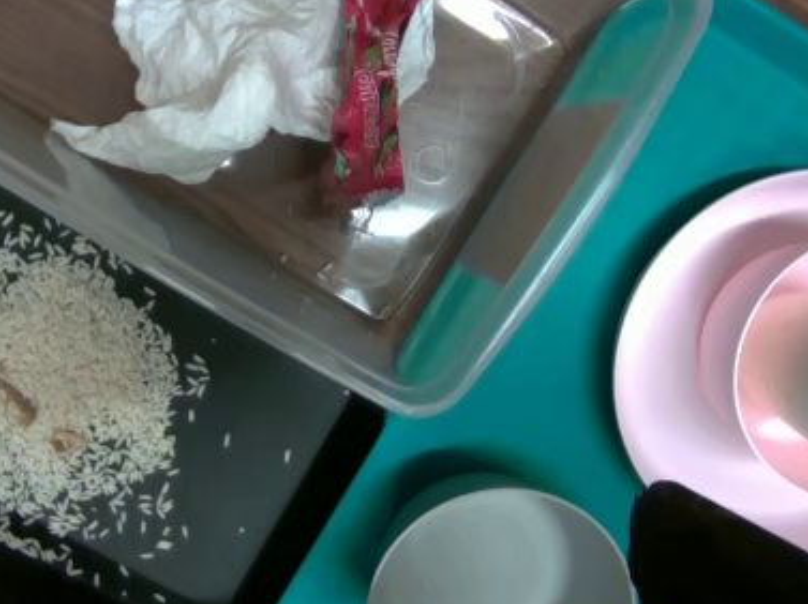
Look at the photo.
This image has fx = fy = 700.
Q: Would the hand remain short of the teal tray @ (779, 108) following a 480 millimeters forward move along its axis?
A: No
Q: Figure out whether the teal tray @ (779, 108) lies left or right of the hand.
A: Right
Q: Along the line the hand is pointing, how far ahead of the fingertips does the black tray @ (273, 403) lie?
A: 206 millimeters
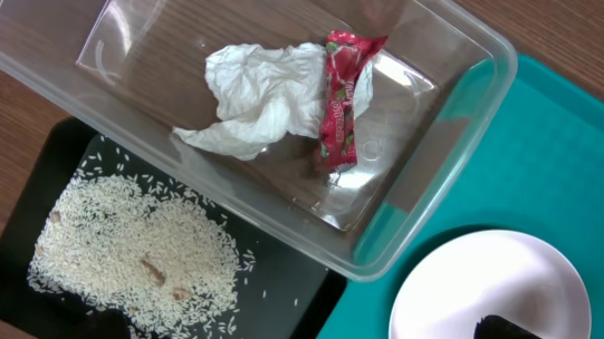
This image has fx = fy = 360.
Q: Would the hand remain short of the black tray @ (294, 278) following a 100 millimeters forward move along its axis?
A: Yes
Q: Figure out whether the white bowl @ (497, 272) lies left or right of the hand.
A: Right
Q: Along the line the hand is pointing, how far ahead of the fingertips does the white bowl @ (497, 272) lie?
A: 206 millimeters
